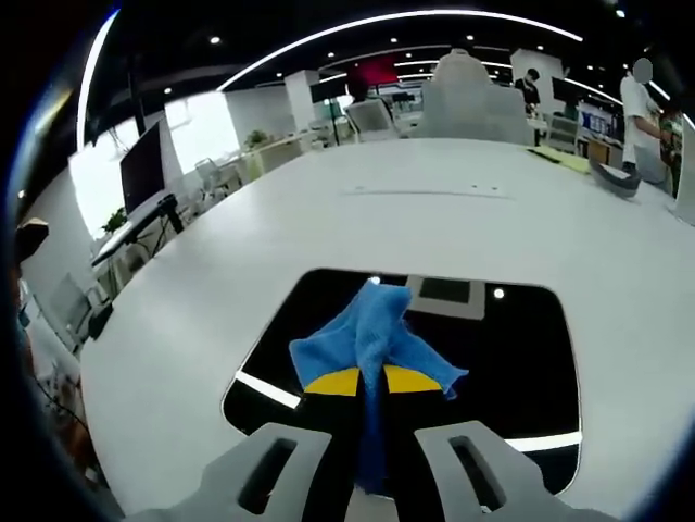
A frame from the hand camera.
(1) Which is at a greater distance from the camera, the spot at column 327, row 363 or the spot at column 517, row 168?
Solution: The spot at column 517, row 168.
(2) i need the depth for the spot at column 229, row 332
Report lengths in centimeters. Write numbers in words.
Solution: Eighteen centimetres.
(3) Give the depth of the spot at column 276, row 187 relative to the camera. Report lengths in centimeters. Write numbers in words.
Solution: Fifty-five centimetres.
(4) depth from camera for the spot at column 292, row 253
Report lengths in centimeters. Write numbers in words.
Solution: Twenty-six centimetres.
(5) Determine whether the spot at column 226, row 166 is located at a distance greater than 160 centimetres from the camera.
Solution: Yep.
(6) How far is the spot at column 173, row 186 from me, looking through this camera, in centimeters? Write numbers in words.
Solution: Three hundred centimetres.
